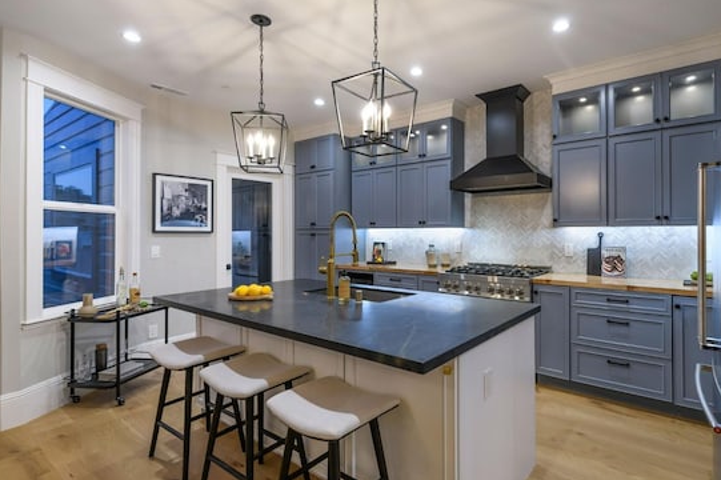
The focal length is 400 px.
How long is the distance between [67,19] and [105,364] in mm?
2728

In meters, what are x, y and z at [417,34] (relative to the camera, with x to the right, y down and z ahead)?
(0.43, -1.56, 2.98)

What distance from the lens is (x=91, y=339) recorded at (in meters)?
3.50

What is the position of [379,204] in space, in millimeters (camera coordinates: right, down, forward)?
(235, -460, 5135)

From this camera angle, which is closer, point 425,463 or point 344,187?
point 425,463

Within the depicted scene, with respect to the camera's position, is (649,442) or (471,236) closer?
(649,442)

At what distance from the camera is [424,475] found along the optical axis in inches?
69.1

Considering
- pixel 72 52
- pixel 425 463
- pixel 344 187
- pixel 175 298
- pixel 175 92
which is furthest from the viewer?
pixel 344 187

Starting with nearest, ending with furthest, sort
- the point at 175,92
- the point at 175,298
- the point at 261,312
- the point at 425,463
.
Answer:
the point at 425,463, the point at 261,312, the point at 175,298, the point at 175,92

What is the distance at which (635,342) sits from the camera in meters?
3.20

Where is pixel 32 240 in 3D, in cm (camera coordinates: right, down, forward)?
(-250, 0, 294)

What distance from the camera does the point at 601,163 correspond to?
3.60m

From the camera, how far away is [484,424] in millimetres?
1826

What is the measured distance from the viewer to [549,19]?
2.81m

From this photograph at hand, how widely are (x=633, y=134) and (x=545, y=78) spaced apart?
0.94 meters

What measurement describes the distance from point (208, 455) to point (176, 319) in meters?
2.73

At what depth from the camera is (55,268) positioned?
10.8 ft

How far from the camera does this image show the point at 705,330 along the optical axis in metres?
1.73

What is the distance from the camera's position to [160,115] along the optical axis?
4245 mm

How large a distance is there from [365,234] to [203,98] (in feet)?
8.86

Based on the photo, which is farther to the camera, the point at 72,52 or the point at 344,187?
the point at 344,187

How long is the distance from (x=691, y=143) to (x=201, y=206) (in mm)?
4747

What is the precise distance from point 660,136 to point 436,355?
3184mm
